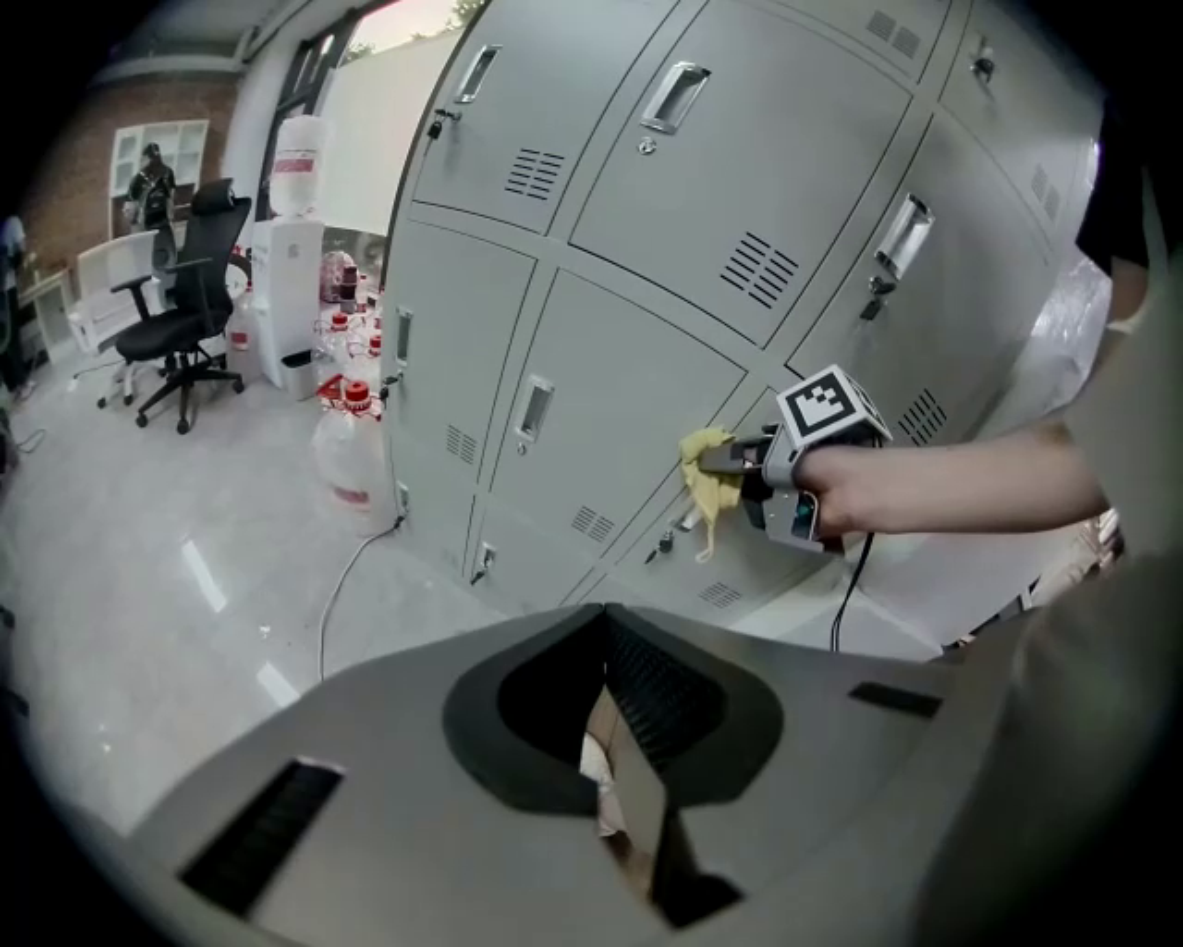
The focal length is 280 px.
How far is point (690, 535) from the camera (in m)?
0.445
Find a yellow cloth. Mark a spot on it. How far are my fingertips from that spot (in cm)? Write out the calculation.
Where the fingertips would meet: at (614, 598), depth: about 11.0 cm
Yellow cloth: at (716, 491), depth: about 31.4 cm
Forward = object depth - fingertip depth = 31.4 - 11.0 = 20.4 cm
Right of the fingertips: about 13.5 cm
Down from the fingertips: about -2.9 cm
Total distance = sqrt(forward^2 + right^2 + down^2) = sqrt(20.4^2 + 13.5^2 + (-2.9)^2) = 24.6 cm
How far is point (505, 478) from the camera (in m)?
0.509
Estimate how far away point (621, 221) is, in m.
0.253
